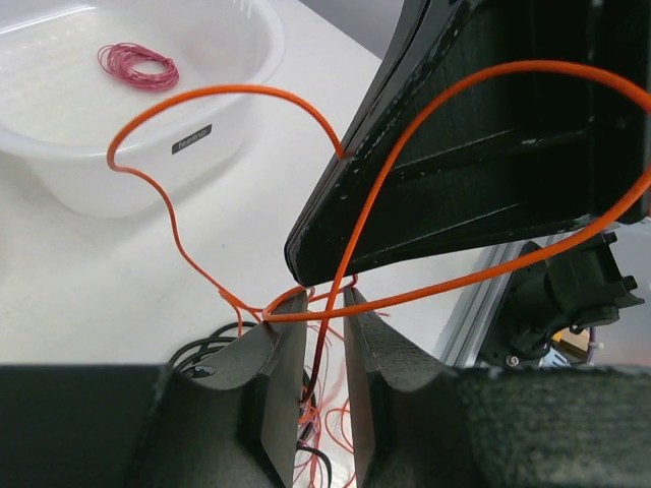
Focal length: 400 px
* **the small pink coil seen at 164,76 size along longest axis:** 9.8 centimeters
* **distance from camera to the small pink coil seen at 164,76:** 49.2 centimeters
